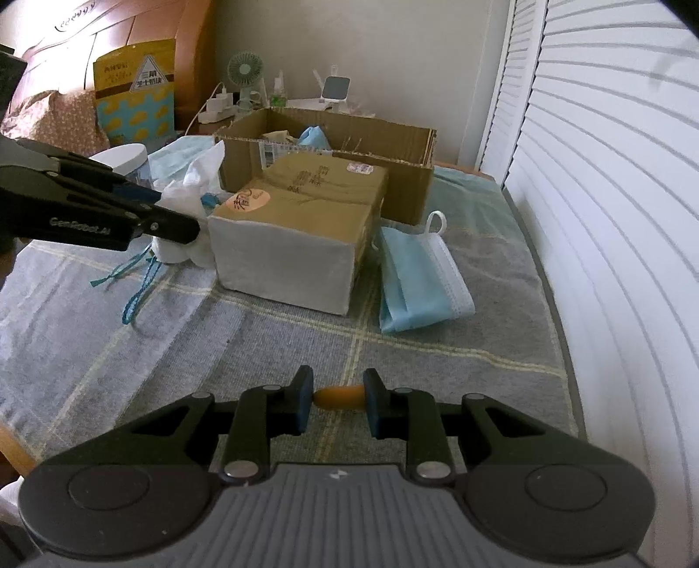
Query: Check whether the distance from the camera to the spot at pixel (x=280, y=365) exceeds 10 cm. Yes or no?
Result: Yes
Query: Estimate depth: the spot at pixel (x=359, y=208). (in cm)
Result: Roughly 20.1 cm
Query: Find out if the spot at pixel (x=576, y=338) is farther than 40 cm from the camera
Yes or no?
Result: No
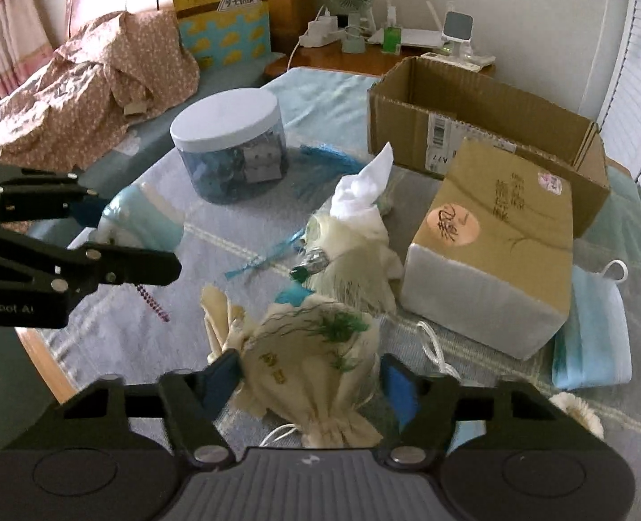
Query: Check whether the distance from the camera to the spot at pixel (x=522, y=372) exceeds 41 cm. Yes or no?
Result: No
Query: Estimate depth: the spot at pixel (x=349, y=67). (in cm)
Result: Roughly 63.9 cm
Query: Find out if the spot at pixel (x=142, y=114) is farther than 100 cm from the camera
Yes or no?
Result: No
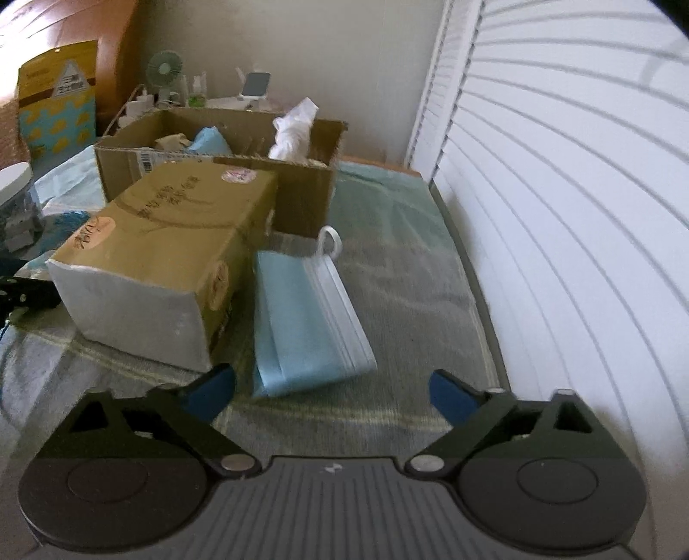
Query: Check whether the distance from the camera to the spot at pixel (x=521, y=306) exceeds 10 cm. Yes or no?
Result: Yes
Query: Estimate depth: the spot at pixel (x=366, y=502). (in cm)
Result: Roughly 4.5 cm
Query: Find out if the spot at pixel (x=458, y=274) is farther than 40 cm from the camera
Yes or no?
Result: No
